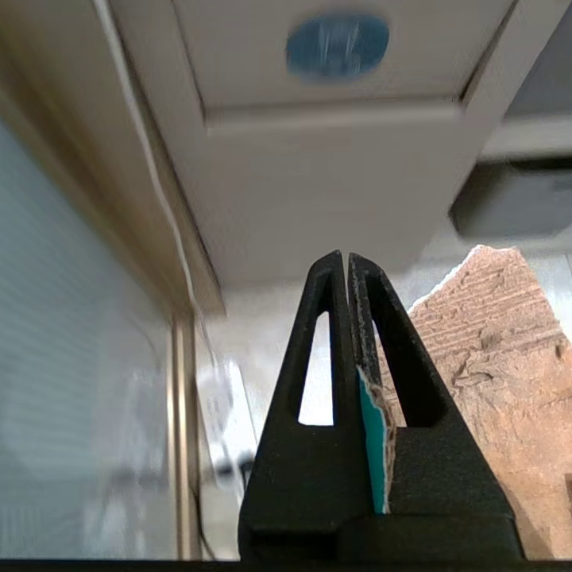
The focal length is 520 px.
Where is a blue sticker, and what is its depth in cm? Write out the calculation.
Position in the image: (337, 44)
Endpoints: (286, 46), (386, 46)
Span in the image = 386 − 286 = 100 px
Actual span ≈ 10.0 cm
Distance from the camera = focal length × actual span / span in the image = 520 × 10.0 / 100 = 52.0 cm
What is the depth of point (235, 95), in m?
0.566
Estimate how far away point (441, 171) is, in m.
0.733
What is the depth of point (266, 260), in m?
0.988
